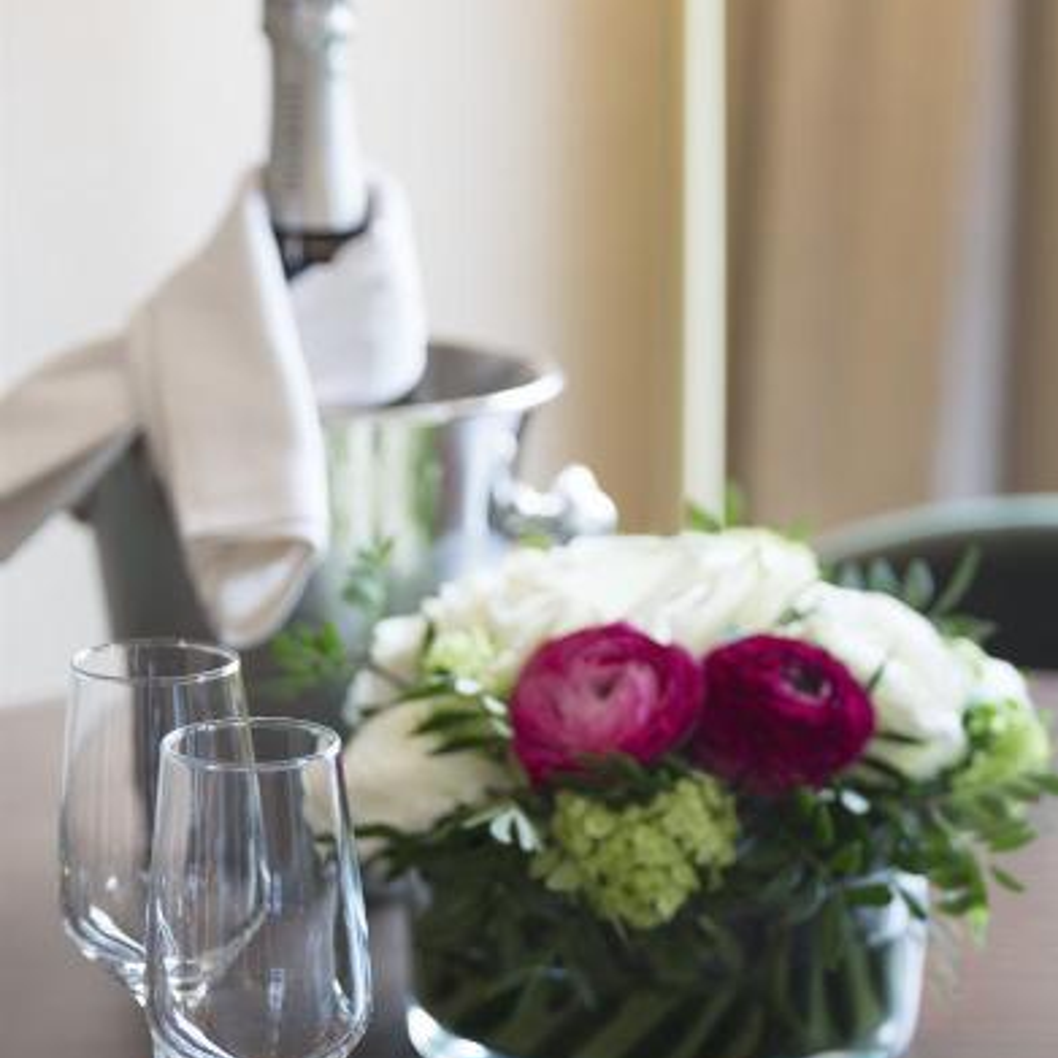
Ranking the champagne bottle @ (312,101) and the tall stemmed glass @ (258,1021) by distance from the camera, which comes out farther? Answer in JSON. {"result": "champagne bottle"}
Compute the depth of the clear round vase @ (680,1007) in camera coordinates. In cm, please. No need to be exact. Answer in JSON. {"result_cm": 164}
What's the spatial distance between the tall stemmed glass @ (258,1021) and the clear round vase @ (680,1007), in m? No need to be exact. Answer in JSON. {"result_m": 0.28}
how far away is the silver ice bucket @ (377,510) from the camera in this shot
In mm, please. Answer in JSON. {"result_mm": 1791}
